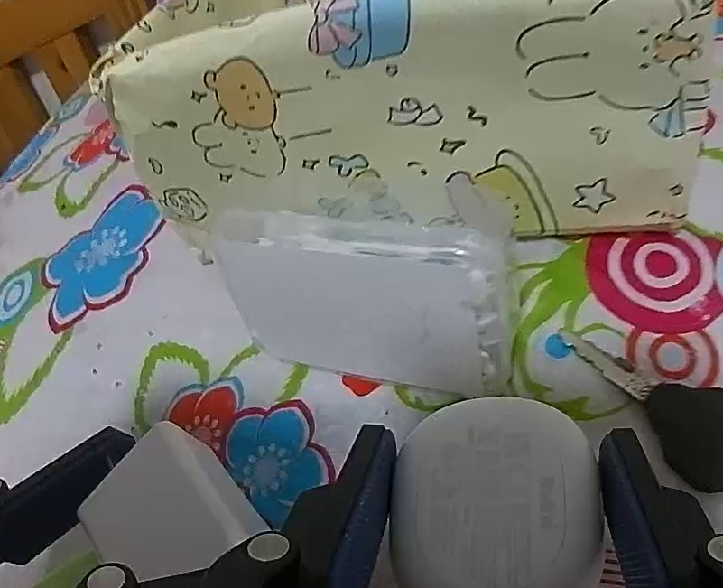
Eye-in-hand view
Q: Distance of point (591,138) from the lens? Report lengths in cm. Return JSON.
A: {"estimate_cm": 15.1}
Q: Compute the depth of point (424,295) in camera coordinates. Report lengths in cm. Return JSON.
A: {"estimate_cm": 13.6}
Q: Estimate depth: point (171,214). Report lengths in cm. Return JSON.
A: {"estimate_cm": 20.9}
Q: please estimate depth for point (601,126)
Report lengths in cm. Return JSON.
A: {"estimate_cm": 14.7}
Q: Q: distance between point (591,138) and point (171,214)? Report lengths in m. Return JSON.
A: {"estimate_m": 0.155}
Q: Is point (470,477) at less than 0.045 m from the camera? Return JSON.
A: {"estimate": false}
